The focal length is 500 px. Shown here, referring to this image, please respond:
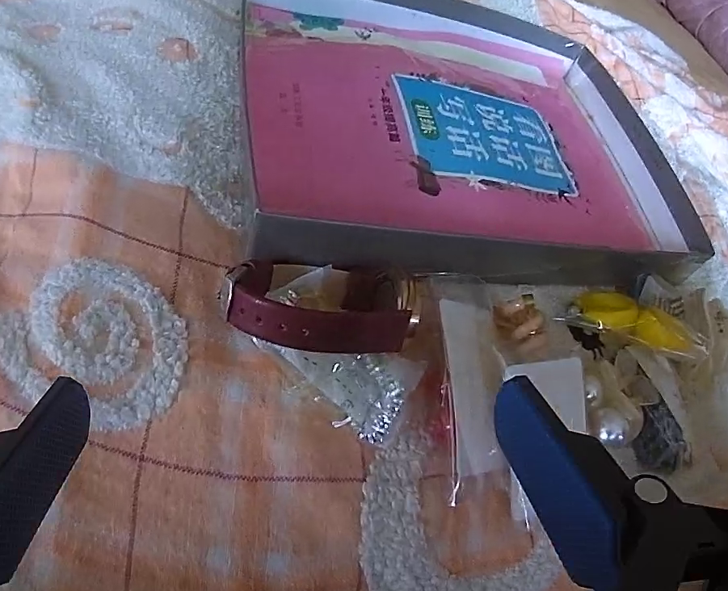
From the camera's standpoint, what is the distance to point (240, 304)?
0.156 m

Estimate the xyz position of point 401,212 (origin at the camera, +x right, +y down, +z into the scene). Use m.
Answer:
(0.019, -0.040, 0.243)

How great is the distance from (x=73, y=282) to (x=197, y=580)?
115mm

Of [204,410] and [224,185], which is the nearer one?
[204,410]

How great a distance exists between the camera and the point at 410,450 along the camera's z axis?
18.3cm

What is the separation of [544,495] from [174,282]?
0.485 ft

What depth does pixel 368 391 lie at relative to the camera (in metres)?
0.174

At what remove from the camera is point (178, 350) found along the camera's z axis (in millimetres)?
167

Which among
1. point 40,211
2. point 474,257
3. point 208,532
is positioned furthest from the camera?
point 474,257

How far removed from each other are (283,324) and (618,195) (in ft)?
0.942

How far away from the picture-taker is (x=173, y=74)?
0.242 meters

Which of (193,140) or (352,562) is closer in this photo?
(352,562)

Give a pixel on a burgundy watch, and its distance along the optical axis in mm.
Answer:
[330,316], 158 mm

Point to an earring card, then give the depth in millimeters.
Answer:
(565, 380), 197 millimeters

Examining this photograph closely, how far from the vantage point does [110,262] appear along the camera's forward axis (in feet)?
0.562

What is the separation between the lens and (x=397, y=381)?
17.7 centimetres

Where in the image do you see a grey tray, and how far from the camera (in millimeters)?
(459, 252), 207 millimeters

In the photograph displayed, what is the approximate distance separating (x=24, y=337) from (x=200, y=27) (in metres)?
0.224

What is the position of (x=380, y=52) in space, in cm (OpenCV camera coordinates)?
(1.6, -16.4, 30.9)

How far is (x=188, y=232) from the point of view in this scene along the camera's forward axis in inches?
7.71
